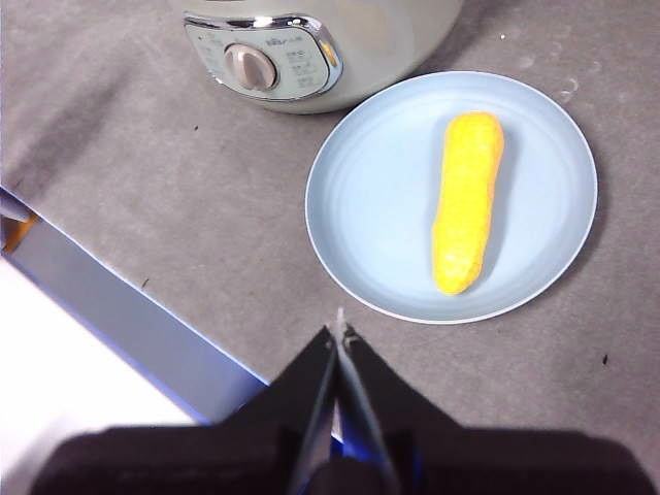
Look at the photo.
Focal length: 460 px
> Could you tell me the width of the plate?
19.8 centimeters
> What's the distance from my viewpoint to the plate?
36.3 centimeters
